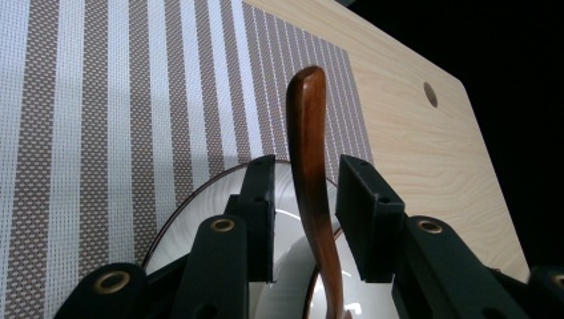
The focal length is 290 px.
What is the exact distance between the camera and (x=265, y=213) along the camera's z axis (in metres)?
0.07

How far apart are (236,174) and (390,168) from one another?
23.5 cm

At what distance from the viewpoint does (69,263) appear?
0.13m

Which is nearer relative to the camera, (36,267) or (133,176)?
(36,267)

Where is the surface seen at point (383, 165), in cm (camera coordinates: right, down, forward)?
(11.6, 0.7, 32.9)

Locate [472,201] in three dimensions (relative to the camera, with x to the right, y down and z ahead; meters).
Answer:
(0.325, 0.071, 0.489)

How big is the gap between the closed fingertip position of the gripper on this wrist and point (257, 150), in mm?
105

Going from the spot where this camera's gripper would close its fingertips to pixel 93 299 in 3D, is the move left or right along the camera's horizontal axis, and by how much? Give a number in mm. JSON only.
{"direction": "left", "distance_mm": 42}

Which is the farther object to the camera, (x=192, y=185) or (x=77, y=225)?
(x=192, y=185)

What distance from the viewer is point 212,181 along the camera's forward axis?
0.15 m

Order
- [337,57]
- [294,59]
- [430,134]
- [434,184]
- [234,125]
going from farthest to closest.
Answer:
[430,134]
[434,184]
[337,57]
[294,59]
[234,125]

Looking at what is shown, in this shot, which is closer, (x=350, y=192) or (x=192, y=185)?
(x=350, y=192)

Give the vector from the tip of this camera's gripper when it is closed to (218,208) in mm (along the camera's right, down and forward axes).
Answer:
(-46, 20, 51)

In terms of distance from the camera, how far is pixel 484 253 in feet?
1.49

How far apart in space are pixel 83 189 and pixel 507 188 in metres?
0.86

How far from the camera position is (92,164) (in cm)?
14.4

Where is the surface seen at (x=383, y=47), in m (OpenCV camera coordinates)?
(0.153, -0.169, 0.432)

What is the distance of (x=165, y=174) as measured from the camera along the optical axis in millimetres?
165

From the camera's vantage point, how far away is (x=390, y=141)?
35.8cm

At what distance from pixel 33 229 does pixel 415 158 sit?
1.292ft

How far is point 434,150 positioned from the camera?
1.446 feet

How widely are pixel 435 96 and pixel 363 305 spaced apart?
47.0 centimetres

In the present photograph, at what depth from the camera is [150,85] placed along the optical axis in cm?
17.5

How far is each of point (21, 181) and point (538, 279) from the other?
178 millimetres

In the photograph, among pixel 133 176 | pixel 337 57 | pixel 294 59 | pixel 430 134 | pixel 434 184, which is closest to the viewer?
pixel 133 176

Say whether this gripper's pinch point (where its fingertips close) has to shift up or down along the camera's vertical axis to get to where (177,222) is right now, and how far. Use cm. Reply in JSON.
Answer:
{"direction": "down", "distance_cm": 2.1}

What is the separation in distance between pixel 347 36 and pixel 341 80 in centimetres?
8.4
